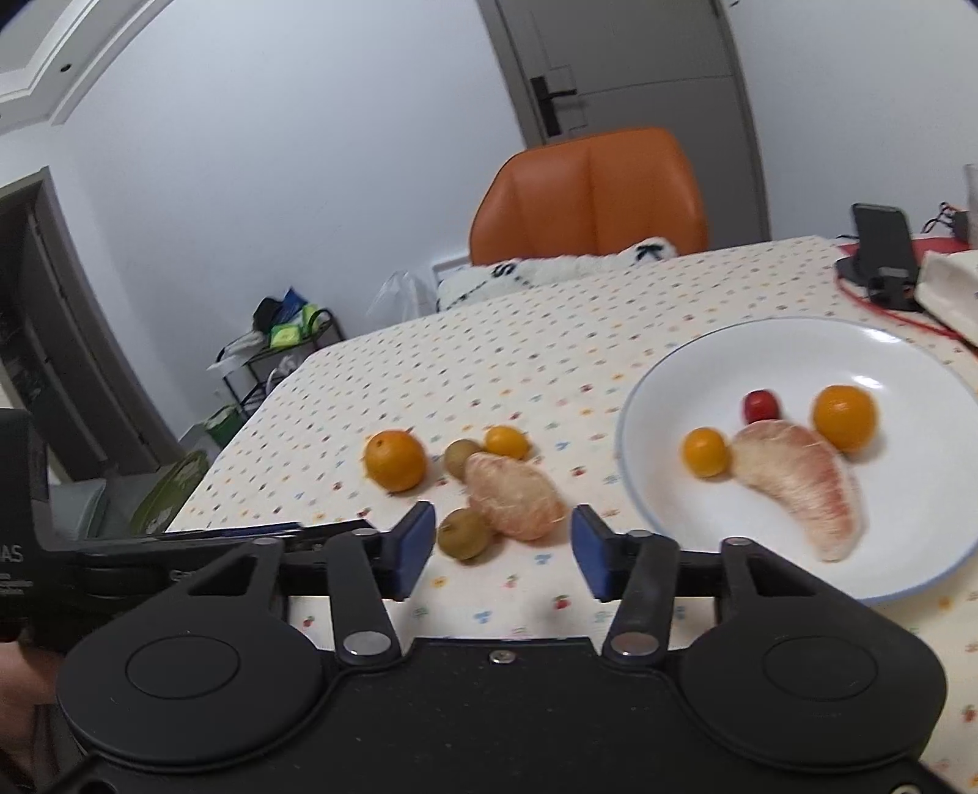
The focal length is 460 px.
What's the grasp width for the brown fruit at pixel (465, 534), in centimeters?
2.6 cm
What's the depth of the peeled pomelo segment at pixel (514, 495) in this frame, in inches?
8.9 in
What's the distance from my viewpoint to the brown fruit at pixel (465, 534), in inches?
8.8 in
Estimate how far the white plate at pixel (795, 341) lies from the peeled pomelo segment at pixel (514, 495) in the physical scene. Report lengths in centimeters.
20.2 cm
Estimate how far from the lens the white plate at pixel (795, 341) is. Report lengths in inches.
9.7 in
